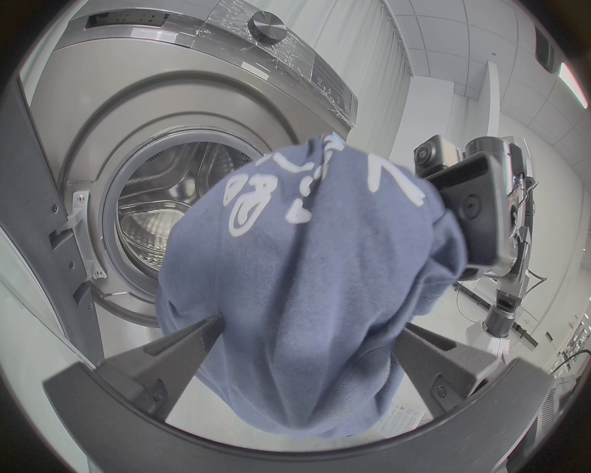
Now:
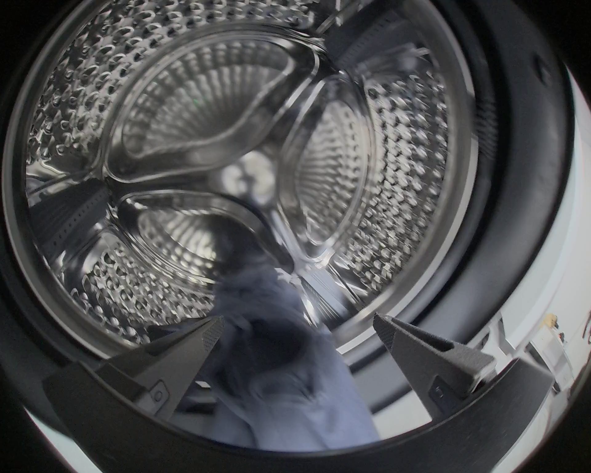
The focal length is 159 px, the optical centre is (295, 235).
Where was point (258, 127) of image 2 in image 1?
[184, 164]
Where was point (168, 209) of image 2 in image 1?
[142, 211]
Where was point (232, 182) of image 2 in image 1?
[175, 192]
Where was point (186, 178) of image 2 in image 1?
[151, 193]
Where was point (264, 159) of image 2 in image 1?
[189, 179]
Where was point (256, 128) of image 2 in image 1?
[183, 165]
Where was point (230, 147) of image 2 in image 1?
[172, 176]
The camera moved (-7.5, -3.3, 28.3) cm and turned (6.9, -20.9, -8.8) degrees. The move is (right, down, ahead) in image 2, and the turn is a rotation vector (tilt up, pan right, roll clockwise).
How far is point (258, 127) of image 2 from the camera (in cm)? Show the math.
In image 1: (184, 164)
Lens distortion: too large to triangulate
Estimated depth ≈ 19.0 cm
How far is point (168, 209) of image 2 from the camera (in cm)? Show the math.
In image 1: (142, 211)
Lens distortion: too large to triangulate
Estimated depth ≈ 21.4 cm
